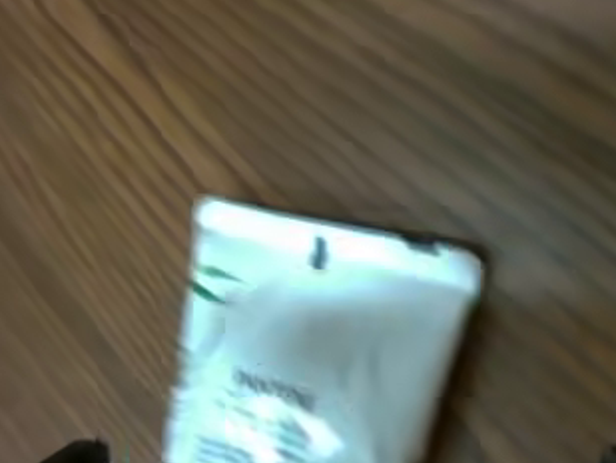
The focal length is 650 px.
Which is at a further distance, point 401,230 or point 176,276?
point 176,276

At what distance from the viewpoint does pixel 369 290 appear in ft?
0.477

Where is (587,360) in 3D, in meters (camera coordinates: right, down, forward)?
(0.067, 0.031, 0.150)

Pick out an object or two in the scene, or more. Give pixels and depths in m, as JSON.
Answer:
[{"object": "white tube", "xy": [309, 436], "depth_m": 0.148}]

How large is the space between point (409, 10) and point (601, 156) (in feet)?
0.193

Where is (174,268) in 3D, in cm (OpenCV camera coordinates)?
(-3.9, 1.1, 19.3)

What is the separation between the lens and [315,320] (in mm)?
148

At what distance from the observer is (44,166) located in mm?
210

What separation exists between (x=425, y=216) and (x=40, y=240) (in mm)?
125

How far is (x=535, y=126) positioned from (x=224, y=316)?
0.087m

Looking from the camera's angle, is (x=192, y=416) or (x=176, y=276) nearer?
(x=192, y=416)

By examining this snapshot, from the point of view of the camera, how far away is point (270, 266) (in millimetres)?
153

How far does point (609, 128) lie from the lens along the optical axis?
0.145m

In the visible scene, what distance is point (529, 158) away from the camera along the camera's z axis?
5.99 inches

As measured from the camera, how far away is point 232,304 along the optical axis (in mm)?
156

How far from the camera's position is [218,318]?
0.158 m

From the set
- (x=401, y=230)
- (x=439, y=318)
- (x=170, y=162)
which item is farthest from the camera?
(x=170, y=162)

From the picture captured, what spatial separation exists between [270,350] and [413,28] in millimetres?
86
